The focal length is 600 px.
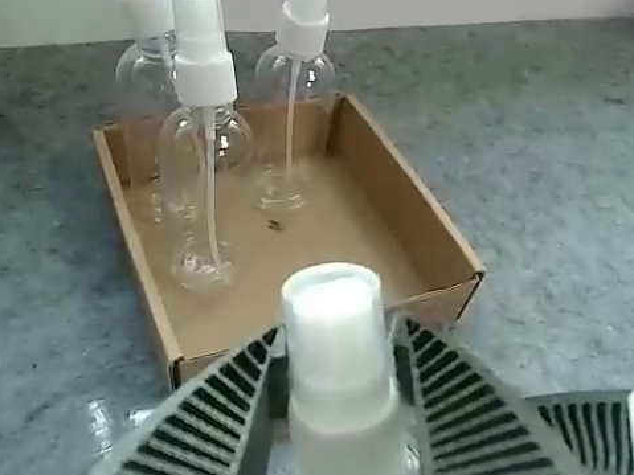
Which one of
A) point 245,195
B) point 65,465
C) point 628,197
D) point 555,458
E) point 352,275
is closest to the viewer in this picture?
point 555,458

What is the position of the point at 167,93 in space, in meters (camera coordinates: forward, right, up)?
(0.360, -0.089, 0.085)

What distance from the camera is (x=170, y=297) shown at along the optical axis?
364 mm

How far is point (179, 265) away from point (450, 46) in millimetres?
376

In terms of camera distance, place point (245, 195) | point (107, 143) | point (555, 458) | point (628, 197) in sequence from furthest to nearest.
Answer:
point (628, 197) → point (245, 195) → point (107, 143) → point (555, 458)

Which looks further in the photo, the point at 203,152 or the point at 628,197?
the point at 628,197

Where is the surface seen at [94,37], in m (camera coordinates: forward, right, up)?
(0.537, -0.195, 0.175)

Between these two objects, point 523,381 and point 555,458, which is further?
point 523,381

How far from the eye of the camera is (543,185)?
0.478m

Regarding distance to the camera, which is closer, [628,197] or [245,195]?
[245,195]

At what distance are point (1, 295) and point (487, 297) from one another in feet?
0.968

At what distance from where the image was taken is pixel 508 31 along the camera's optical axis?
25.01 inches

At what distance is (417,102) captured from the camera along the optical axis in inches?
20.94

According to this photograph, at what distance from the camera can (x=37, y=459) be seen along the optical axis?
0.934 feet

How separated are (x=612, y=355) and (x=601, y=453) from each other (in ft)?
0.900

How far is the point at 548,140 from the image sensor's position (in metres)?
0.518

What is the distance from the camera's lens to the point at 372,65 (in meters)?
0.560

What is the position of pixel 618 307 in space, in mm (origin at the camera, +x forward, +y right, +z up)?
(400, 205, -48)

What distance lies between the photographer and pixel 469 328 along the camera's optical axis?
0.374 metres

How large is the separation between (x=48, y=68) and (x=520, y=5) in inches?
19.33

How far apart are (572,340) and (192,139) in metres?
0.264

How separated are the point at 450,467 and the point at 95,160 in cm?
39.2

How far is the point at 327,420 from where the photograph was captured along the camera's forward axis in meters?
0.120
